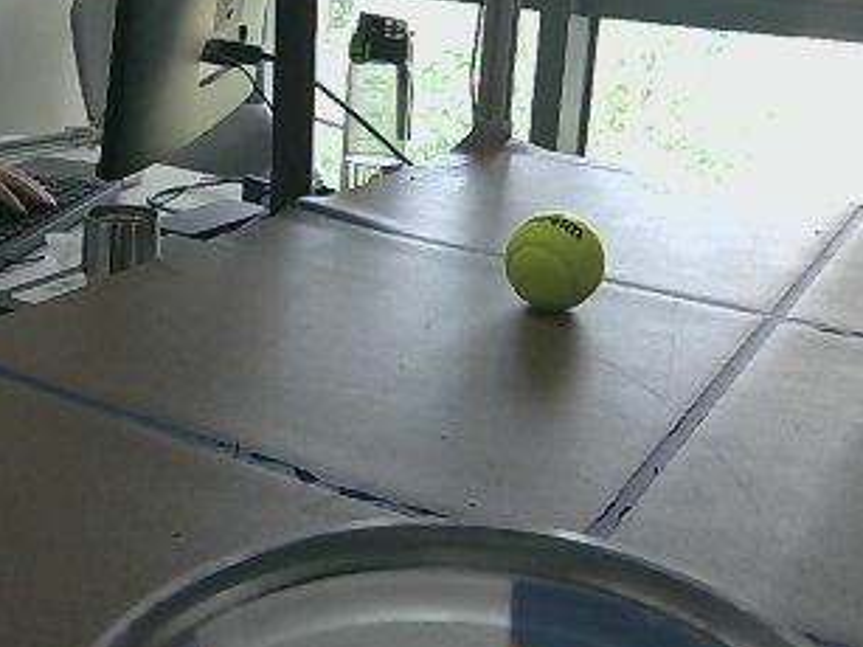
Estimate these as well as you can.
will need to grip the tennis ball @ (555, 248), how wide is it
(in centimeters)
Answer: around 6.5 cm
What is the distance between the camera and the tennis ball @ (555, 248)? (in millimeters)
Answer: around 861 mm
